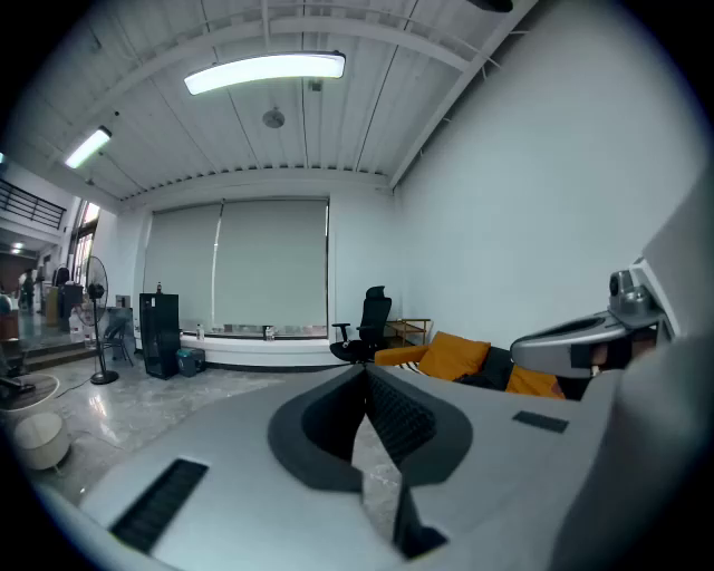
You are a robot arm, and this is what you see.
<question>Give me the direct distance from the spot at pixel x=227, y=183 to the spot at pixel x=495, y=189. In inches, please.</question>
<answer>118.8</answer>
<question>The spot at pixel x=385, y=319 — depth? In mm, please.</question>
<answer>1811</answer>
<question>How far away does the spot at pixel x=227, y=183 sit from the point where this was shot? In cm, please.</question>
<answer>178.5</answer>
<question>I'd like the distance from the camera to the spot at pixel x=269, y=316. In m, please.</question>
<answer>2.102</answer>
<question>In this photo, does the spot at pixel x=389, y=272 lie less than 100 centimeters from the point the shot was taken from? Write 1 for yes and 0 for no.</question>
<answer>0</answer>
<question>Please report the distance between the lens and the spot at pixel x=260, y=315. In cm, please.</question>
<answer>207.9</answer>
